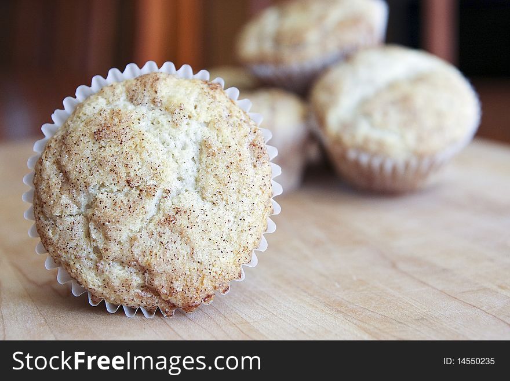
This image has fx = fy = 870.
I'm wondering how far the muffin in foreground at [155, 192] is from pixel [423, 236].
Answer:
About 4.9 in, straight-line.
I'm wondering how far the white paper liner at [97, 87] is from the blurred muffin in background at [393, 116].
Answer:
About 5.3 in, straight-line.
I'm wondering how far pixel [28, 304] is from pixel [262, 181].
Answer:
About 3.1 in, straight-line.
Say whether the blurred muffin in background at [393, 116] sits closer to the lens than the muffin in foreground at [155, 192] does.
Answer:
No.
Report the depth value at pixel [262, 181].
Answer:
Its depth is about 9.9 in.
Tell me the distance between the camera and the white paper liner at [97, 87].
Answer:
10.4 in.
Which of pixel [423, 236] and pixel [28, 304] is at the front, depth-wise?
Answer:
It looks like pixel [28, 304] is nearer.
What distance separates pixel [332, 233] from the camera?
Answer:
I'd say 13.0 in.
